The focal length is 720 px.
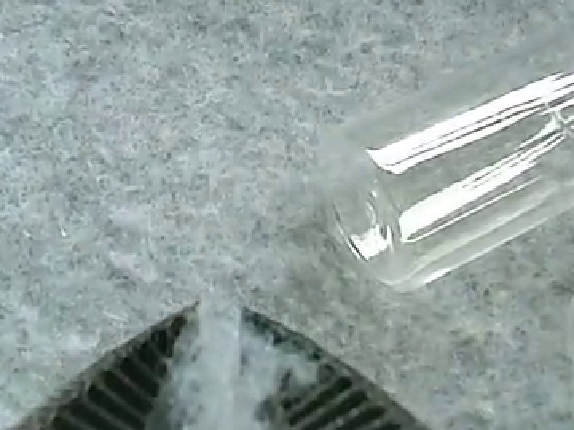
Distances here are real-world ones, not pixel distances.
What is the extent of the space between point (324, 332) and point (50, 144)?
8.8 centimetres

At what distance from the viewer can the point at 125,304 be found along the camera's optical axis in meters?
0.176

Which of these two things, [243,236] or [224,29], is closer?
[243,236]

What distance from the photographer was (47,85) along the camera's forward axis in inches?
7.76

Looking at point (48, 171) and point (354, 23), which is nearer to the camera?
point (48, 171)

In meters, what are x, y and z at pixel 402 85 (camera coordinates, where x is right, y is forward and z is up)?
(0.033, 0.205, 0.037)

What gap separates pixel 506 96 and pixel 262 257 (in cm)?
8.4

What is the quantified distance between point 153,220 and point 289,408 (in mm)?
92

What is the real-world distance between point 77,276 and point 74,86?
5.5 cm

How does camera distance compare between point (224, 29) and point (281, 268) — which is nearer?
point (281, 268)

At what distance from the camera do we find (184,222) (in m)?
0.185

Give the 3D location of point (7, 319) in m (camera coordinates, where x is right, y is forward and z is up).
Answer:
(-0.069, 0.173, -0.026)

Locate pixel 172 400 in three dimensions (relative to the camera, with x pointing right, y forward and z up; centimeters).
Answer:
(-1.8, 11.0, -2.9)

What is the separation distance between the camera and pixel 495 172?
0.198m

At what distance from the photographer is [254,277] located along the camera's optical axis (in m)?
0.181

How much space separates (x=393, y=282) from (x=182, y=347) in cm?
7.9

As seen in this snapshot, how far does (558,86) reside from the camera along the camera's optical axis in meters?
0.209

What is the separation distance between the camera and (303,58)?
0.206 metres

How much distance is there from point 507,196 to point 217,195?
77 mm

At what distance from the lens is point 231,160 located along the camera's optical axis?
0.193 m

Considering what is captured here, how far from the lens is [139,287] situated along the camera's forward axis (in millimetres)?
178
